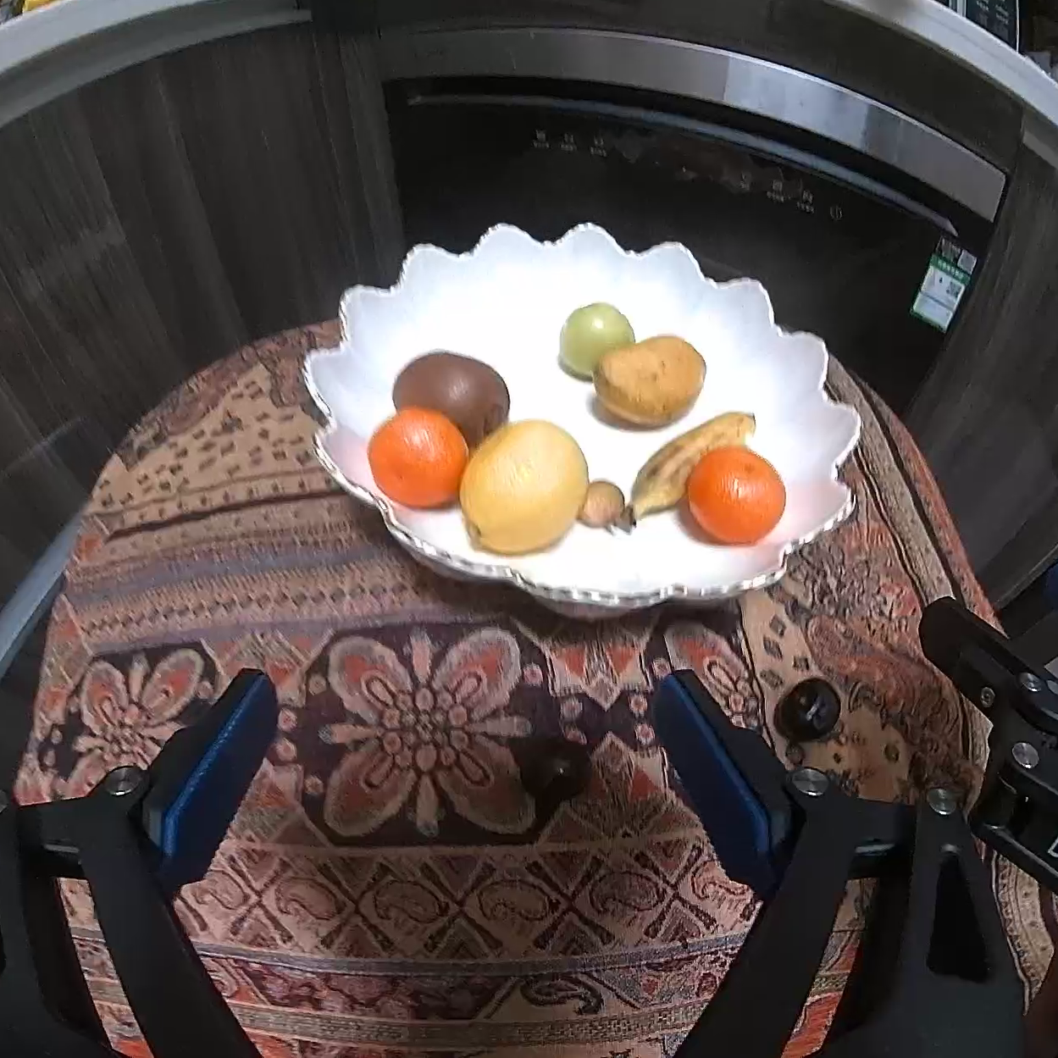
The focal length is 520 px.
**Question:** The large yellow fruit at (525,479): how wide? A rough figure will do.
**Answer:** 5 centimetres

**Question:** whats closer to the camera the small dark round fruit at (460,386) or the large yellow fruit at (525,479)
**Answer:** the large yellow fruit

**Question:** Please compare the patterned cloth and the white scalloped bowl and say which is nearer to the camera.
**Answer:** the patterned cloth

